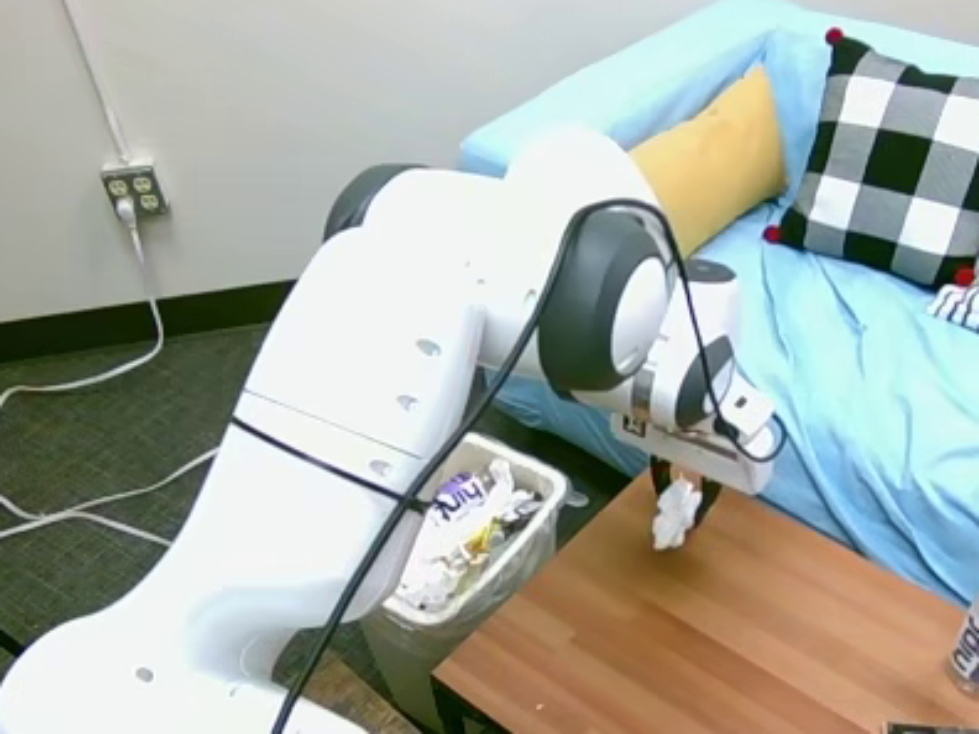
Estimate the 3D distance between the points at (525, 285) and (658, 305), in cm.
7.6
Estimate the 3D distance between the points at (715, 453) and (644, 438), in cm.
9.7
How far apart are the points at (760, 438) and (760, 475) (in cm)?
4.3
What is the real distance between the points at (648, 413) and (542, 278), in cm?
42.5
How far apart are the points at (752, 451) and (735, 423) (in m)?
0.04
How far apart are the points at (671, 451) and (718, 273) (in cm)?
24.1
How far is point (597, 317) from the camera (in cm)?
51.8
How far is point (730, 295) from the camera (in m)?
0.95
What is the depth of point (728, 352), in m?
0.94
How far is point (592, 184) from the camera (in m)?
0.61
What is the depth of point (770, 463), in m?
1.07
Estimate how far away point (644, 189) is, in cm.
62.6
